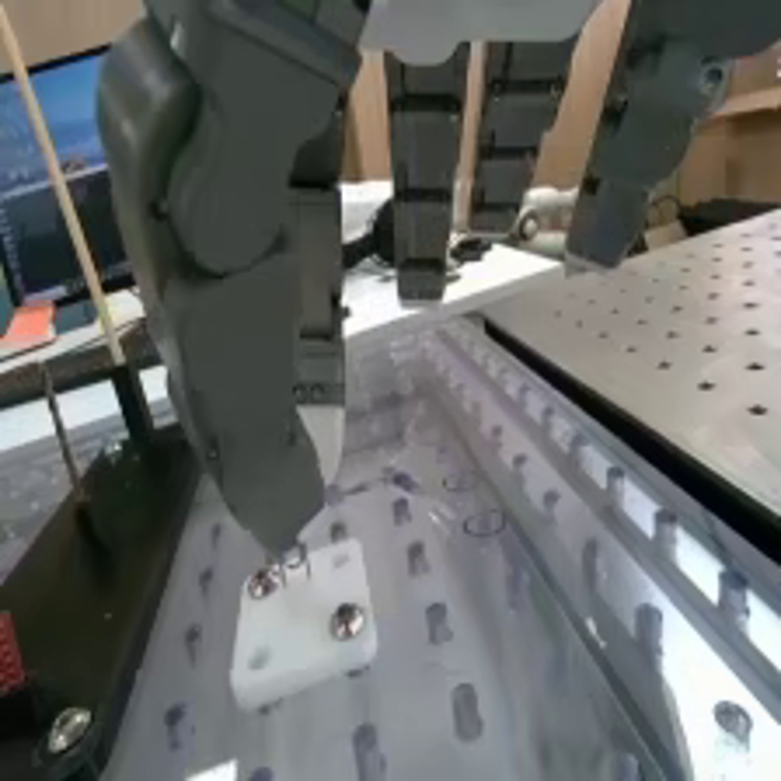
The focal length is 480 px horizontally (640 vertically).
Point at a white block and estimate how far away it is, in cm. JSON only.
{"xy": [305, 660], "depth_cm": 12.7}
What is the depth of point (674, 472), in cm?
18.2
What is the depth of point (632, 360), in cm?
24.4
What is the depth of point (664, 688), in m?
0.110
